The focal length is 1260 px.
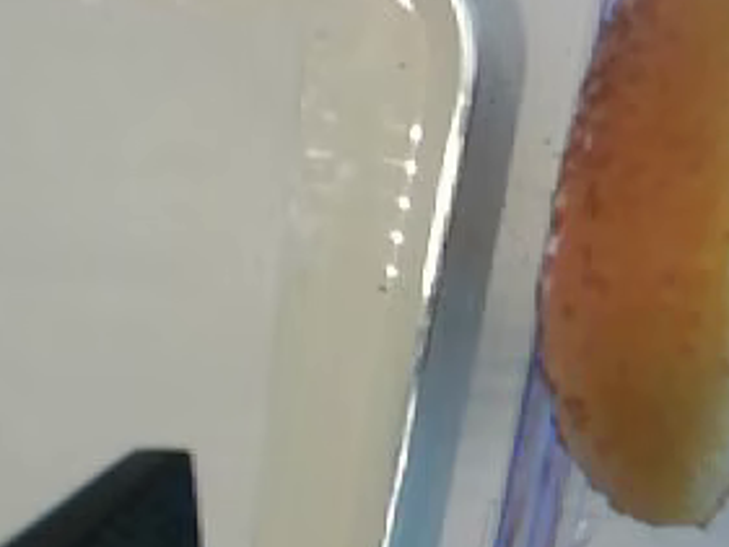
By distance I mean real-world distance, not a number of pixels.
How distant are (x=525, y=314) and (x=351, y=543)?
5.8 centimetres

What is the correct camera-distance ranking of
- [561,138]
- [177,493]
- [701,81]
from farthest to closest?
[561,138] → [701,81] → [177,493]

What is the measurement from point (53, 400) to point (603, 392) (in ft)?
0.460

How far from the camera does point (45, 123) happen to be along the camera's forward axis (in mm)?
258

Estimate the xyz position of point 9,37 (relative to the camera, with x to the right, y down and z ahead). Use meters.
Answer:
(-0.067, -0.045, 0.258)

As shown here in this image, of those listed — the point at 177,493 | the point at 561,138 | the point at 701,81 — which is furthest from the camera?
the point at 561,138

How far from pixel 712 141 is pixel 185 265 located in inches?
5.37

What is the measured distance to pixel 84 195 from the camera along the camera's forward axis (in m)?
0.259

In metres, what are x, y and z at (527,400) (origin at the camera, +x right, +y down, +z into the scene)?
(0.032, 0.025, 0.250)

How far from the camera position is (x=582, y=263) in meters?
0.157

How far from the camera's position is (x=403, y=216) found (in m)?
0.249

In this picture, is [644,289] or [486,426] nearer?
[644,289]

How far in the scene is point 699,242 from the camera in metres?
0.143

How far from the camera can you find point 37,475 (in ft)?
0.875

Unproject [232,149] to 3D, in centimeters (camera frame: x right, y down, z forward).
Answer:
(-2.5, -2.4, 25.3)

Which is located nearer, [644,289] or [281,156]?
[644,289]

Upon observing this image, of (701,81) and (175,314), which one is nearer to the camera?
(701,81)

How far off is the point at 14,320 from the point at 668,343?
0.156m

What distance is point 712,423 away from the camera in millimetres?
149

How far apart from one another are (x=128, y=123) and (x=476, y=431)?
3.57 inches

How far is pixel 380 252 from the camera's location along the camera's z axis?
25.0cm

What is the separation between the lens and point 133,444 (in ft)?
0.862
